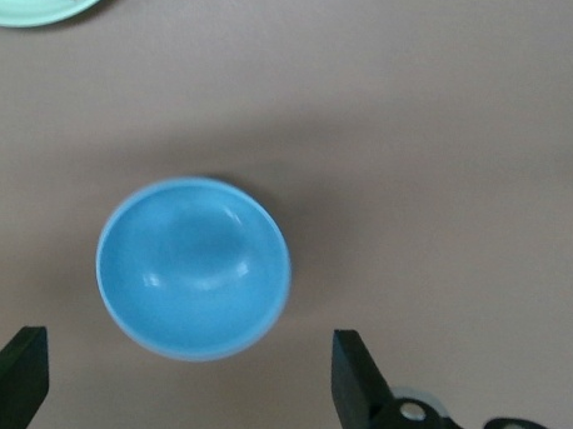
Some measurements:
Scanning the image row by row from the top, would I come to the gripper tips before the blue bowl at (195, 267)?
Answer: no
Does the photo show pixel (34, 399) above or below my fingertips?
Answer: below
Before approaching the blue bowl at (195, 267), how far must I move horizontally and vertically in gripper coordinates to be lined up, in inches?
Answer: left 0.4 inches, down 1.7 inches
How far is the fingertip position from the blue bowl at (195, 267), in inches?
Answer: about 8.6 inches
